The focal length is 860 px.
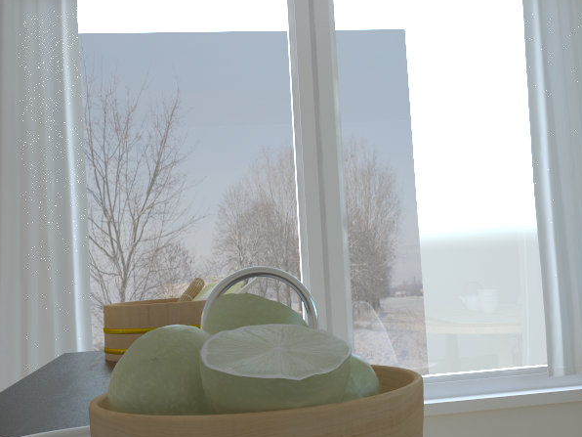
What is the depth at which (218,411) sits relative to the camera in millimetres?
474

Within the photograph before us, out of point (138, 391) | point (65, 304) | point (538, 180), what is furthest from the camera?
point (538, 180)

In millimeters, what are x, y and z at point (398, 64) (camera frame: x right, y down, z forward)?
(488, -699, 3862)

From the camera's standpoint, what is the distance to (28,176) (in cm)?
349

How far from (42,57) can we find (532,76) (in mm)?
2102

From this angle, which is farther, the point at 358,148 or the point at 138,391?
the point at 358,148

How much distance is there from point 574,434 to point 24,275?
240 cm

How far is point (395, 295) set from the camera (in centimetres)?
380

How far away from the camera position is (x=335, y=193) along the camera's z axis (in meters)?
3.77

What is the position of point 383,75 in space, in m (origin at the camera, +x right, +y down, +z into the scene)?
(0.42, -0.64, 3.85)

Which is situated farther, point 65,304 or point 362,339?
point 362,339

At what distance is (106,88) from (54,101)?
238mm

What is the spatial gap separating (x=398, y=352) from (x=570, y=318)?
0.76m

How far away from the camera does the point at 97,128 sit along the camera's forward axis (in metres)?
3.71

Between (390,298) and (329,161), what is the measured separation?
2.15 ft

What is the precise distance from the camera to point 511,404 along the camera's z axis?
3.68 metres

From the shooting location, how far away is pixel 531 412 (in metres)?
3.74

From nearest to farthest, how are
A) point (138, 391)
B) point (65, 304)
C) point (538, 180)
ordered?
point (138, 391) → point (65, 304) → point (538, 180)

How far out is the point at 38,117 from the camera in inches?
139

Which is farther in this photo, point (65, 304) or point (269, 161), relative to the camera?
point (269, 161)

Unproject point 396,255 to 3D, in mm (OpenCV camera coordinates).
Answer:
(469, 164, 3812)

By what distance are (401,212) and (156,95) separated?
3.88 feet

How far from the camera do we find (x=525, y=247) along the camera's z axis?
387 centimetres
